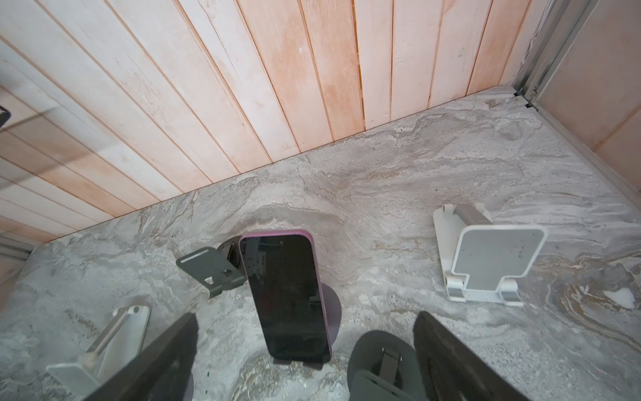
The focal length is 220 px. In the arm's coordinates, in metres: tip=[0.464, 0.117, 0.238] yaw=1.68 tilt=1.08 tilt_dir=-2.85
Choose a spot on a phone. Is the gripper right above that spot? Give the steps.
Phone: pixel (287, 295)
Where the gripper would land: (360, 343)
Offset right in the image ≈ -0.052 m
Offset up in the image ≈ 0.034 m
Image right, in the arm's axes = (cos(yaw), sin(yaw)) = (cos(1.68), sin(1.68)) = (-0.109, 0.994)
Image up, in the arm's axes = (-sin(yaw), cos(yaw)) = (-0.994, -0.109)
Move = offset right · image right + offset up · image up = -0.052 · (-0.109, 0.994) + 0.034 · (-0.994, -0.109) = (-0.028, -0.055) m
Goal = tip + move = (0.464, 0.117) + (-0.028, -0.055) = (0.436, 0.062) m
Length of the move = √((-0.028)² + (-0.055)²) = 0.062 m
Lined up (within 0.02 m)? 0.062 ≥ 0.02, so no
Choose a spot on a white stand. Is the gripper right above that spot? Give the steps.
White stand: pixel (492, 256)
Where the gripper would land: (360, 343)
Offset right in the image ≈ 0.144 m
Offset up in the image ≈ 0.063 m
Image right, in the arm's axes = (cos(yaw), sin(yaw)) = (cos(1.68), sin(1.68)) = (-0.109, 0.994)
Image up, in the arm's axes = (-sin(yaw), cos(yaw)) = (-0.994, -0.109)
Move = offset right · image right + offset up · image up = 0.144 · (-0.109, 0.994) + 0.063 · (-0.994, -0.109) = (-0.078, 0.136) m
Goal = tip + move = (0.464, 0.117) + (-0.078, 0.136) = (0.386, 0.253) m
Length of the move = √((-0.078)² + 0.136²) = 0.157 m
Lined up (within 0.02 m)? 0.157 ≥ 0.02, so no
